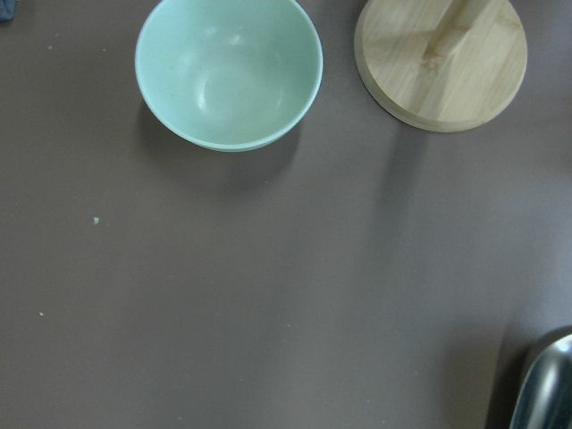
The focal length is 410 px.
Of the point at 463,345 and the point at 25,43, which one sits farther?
the point at 25,43

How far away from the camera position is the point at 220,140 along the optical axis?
326 mm

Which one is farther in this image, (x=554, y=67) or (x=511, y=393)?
(x=554, y=67)

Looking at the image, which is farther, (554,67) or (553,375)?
(554,67)

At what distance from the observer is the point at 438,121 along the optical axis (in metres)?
0.346

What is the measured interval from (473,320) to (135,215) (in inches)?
11.18

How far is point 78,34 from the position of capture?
14.09 inches

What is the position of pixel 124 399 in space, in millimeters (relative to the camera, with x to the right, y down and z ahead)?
(-123, 141, 313)

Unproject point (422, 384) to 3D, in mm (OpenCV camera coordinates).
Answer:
(105, 133, 321)

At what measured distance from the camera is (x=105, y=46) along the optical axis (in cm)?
35.7

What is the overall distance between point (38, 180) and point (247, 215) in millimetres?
173

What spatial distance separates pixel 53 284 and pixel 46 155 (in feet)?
0.347

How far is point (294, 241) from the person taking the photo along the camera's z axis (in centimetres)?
33.6

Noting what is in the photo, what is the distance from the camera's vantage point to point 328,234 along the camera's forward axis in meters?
0.337

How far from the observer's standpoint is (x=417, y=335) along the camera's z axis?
32.7 centimetres

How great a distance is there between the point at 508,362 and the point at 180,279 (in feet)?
0.873

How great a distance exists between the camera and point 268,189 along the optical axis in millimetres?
342

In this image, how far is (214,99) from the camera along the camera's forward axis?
0.345 metres

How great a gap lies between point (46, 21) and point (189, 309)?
0.279 meters

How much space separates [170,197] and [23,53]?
182 millimetres

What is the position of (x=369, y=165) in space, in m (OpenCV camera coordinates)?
(0.069, -0.040, 0.348)
